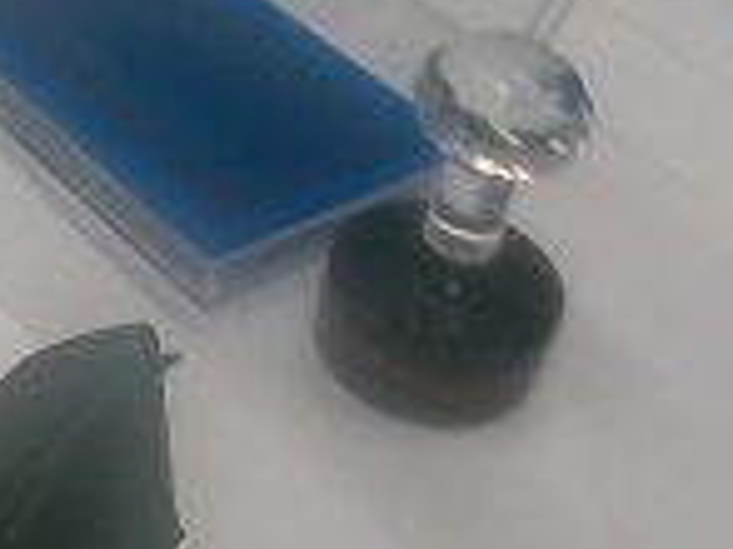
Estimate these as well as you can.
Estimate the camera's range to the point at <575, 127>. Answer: ~20.4 centimetres
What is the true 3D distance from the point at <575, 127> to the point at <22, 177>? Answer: ~13.7 centimetres
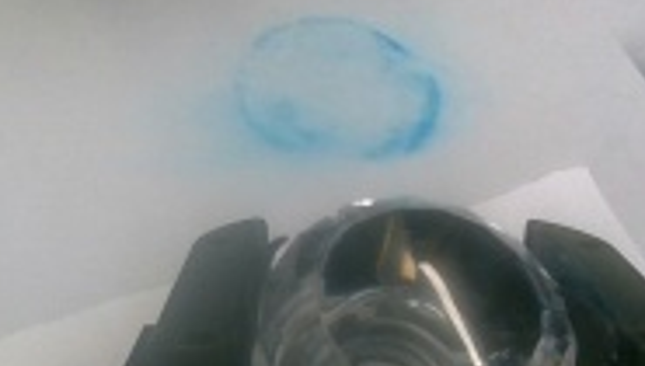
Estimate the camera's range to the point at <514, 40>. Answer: ~19.8 centimetres
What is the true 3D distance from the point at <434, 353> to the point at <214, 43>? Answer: ~12.6 centimetres
